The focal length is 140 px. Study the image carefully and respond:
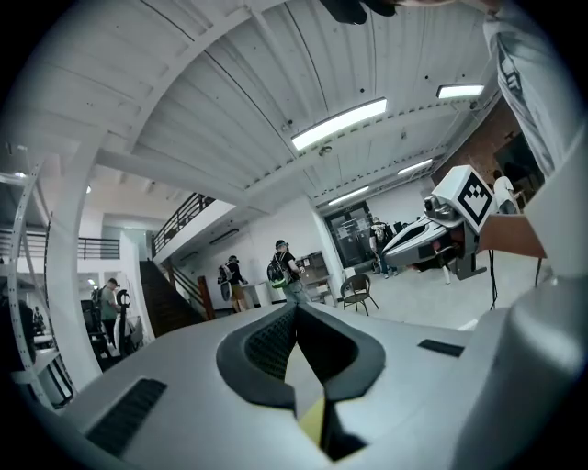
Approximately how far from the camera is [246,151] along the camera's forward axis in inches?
67.91

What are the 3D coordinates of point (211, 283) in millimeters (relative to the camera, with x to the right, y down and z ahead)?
(-2904, 1718, 4310)

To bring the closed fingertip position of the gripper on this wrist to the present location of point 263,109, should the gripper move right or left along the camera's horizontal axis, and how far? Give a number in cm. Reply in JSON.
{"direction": "left", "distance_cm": 35.6}

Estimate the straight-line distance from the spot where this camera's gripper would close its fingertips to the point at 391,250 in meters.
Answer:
0.171

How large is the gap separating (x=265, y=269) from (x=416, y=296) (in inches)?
134.79

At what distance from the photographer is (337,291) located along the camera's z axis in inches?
118.70

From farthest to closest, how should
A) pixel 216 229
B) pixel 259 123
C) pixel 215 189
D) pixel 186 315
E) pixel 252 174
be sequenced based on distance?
pixel 216 229, pixel 186 315, pixel 252 174, pixel 215 189, pixel 259 123

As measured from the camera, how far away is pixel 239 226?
13.171ft

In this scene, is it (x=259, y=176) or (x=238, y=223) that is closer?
(x=259, y=176)

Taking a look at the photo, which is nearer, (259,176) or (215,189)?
(215,189)

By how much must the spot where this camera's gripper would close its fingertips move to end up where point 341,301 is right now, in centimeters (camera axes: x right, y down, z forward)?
(108.5, 151.3, 284.2)

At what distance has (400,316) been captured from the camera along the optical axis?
4.999 feet

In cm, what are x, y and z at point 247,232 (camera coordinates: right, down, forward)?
(-136.4, -5.4, 392.1)

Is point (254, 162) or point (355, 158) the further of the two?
point (355, 158)

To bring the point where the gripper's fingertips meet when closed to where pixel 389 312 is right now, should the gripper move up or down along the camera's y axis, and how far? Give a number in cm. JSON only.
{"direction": "down", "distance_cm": 116.9}

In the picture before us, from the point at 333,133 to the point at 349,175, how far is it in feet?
5.624

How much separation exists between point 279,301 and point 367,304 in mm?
2180

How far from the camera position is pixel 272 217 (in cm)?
369.7

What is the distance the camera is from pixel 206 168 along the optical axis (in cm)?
172.2

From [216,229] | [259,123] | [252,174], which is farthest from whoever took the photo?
[216,229]

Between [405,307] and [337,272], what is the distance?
1888 mm

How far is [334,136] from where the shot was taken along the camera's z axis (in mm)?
1922

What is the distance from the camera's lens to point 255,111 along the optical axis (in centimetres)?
121.4

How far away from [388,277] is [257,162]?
404.5 cm

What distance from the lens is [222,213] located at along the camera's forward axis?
107.50 inches

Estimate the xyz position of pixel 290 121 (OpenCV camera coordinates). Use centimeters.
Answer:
(-4.5, -143.7, 147.1)

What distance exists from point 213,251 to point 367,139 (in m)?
5.158
